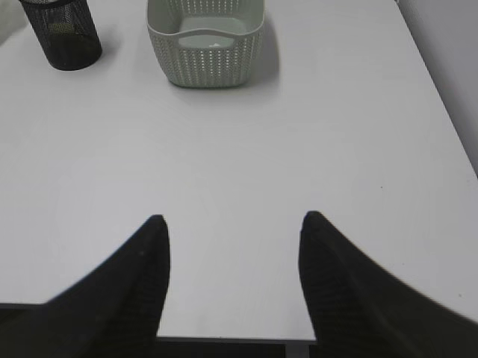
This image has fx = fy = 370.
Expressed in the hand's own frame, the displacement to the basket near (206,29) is 0.029 m to the left, 0.040 m up and 0.356 m forward.
